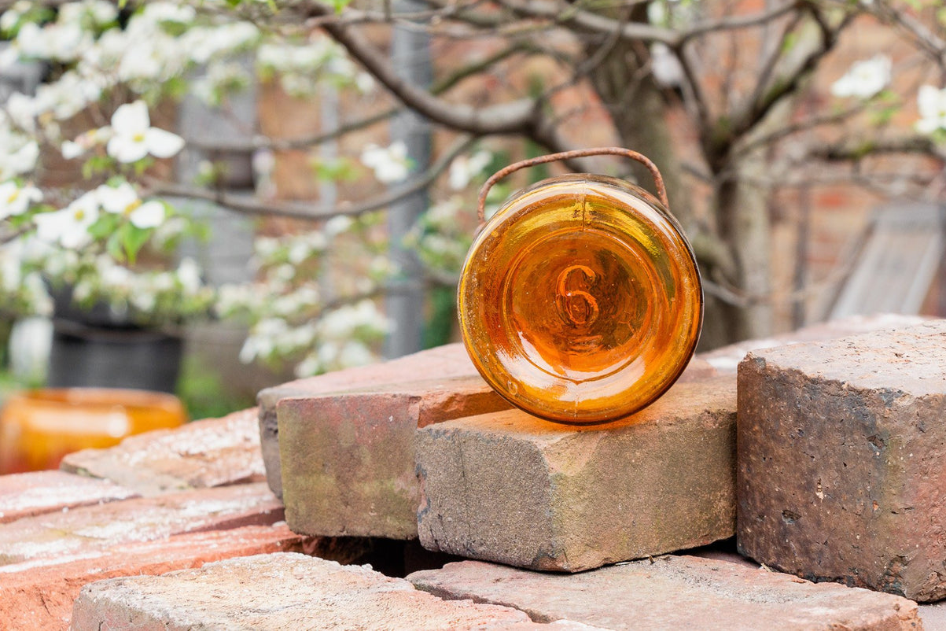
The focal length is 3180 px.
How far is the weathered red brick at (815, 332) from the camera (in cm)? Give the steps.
Edges: (712, 367), (913, 315)
Actual span ≈ 10.3 cm
Span in pixels = sqrt((913 - 712)^2 + (367 - 315)^2) = 208 px
Depth = focal length * actual span / span in pixels = 3180 * 10.3 / 208 = 157.5 cm
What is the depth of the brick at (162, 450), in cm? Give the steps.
Edges: (60, 467), (260, 444)
Actual span ≈ 9.8 cm
Span in pixels = sqrt((260 - 60)^2 + (467 - 444)^2) = 201 px
Depth = focal length * actual span / span in pixels = 3180 * 9.8 / 201 = 155.0 cm
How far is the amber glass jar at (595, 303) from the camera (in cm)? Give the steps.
Edges: (580, 149), (580, 423)
Actual span ≈ 11.1 cm
Span in pixels = 423 - 149 = 274 px
Depth = focal length * actual span / span in pixels = 3180 * 11.1 / 274 = 128.8 cm
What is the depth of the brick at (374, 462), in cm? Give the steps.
Edges: (277, 430), (512, 407)
Actual span ≈ 10.0 cm
Span in pixels = sqrt((512 - 277)^2 + (430 - 407)^2) = 236 px
Depth = focal length * actual span / span in pixels = 3180 * 10.0 / 236 = 134.7 cm
